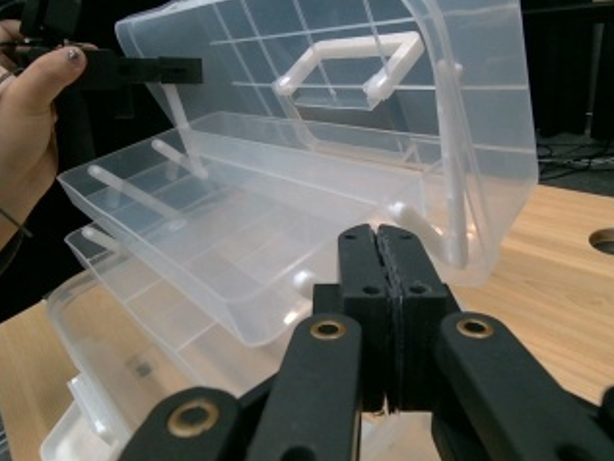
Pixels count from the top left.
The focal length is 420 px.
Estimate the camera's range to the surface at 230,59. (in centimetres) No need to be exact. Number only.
37
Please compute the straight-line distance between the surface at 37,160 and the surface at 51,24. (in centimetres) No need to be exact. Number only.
10
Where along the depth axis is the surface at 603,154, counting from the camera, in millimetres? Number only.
1766
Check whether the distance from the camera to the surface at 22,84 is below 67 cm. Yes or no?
Yes.
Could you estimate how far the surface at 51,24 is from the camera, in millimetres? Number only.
330
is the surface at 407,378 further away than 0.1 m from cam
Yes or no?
No.
